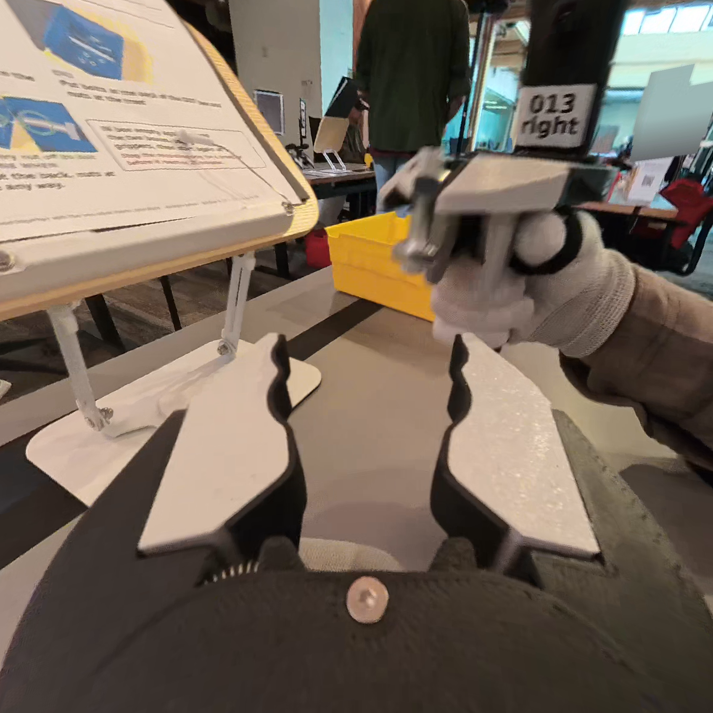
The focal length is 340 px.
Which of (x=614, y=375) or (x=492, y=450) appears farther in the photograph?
(x=614, y=375)

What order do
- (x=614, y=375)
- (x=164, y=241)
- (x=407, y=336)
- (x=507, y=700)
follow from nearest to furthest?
(x=507, y=700) → (x=164, y=241) → (x=614, y=375) → (x=407, y=336)

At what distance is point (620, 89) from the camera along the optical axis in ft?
16.00

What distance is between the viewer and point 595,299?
0.711 ft

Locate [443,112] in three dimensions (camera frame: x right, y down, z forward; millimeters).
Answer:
(443, -1223, 1709)

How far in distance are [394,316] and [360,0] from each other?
15.632 ft

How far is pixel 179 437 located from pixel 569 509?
0.09 metres

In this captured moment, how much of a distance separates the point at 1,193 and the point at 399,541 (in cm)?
30.5

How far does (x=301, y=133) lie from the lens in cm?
344.2

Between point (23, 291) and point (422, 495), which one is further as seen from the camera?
point (422, 495)

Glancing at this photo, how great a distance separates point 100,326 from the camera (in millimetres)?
1721

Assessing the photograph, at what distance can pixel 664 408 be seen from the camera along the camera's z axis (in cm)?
25.1

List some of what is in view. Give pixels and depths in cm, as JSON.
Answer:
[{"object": "table", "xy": [359, 397], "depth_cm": 36.0}]

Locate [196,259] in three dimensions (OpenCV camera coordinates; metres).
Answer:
(-0.113, -0.068, 0.247)

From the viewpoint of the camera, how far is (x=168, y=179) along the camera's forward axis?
0.25 meters

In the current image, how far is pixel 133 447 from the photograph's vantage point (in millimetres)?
294

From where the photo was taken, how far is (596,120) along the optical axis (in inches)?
7.34

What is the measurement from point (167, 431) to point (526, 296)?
204 mm
